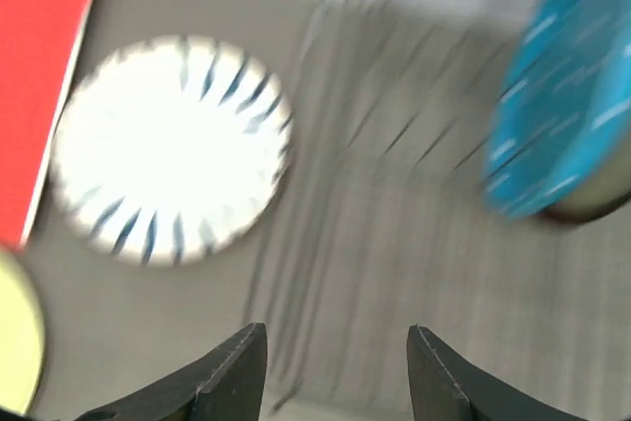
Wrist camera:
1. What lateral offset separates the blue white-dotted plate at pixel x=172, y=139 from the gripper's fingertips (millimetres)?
Left: 152 mm
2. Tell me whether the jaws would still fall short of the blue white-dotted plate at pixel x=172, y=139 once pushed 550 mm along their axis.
No
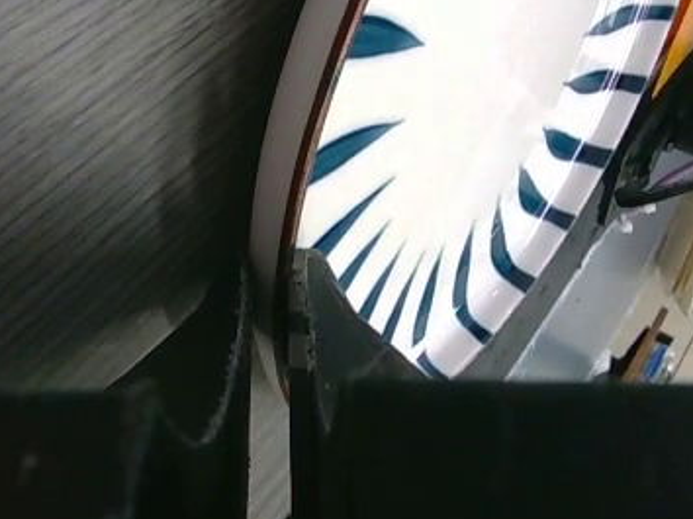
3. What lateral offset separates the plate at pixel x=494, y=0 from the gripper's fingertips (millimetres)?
Right: 50 mm
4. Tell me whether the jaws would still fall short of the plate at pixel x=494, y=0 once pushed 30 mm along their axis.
Yes
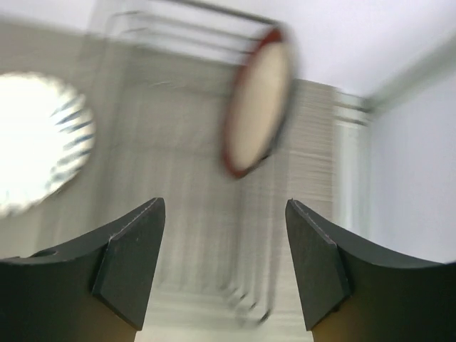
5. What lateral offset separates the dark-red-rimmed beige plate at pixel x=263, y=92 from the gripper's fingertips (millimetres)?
Right: 45 mm
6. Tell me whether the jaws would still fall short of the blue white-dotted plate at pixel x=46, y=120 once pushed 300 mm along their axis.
No
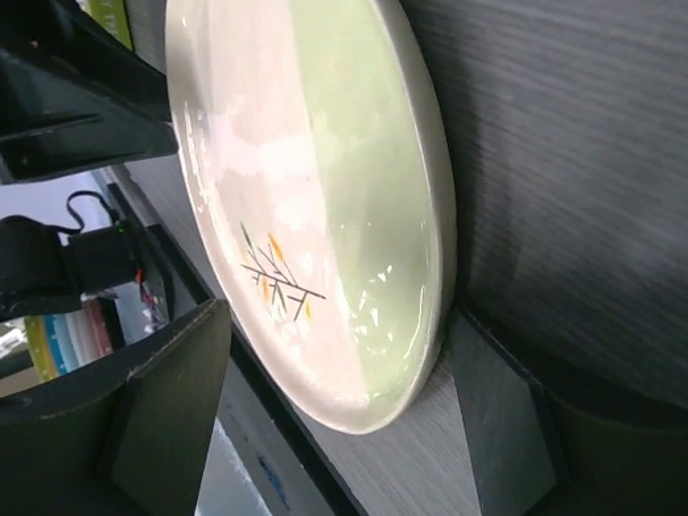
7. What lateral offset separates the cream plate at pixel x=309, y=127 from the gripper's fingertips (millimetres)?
Left: 11 mm
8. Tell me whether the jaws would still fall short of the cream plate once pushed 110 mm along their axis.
No
